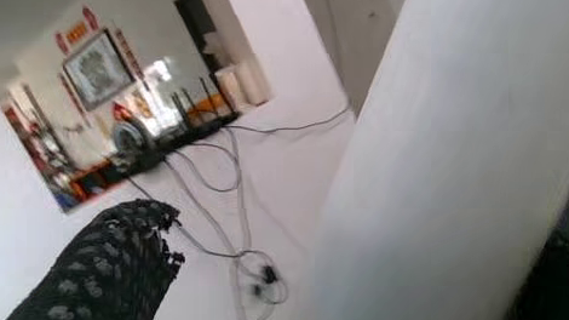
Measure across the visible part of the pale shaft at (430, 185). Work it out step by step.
Real span ≈ 3.3 cm
Endpoints: (346, 151), (548, 234)
Span in the image = √((548 − 346)² + (234 − 151)²) = 218 px
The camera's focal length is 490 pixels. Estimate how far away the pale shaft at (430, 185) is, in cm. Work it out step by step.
Distance = focal length × real span / span in the image = 490 × 3.3 / 218 = 7.4 cm
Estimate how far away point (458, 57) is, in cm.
6.7
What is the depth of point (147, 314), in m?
0.077
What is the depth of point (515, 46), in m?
0.065
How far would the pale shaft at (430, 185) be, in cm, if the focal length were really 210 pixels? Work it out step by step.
Distance = focal length × real span / span in the image = 210 × 3.3 / 218 = 3.2 cm
